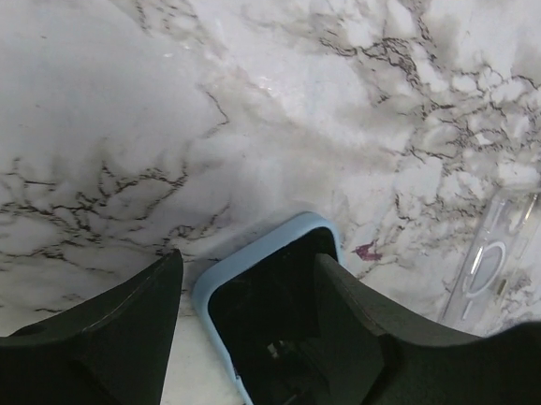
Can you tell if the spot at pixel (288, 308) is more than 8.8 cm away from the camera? Yes.
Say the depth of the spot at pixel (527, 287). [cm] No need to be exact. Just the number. 39
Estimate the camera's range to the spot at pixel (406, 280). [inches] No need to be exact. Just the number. 10
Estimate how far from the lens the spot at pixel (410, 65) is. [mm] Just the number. 181
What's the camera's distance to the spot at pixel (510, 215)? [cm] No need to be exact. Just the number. 30
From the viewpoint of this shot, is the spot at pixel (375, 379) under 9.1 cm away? Yes.
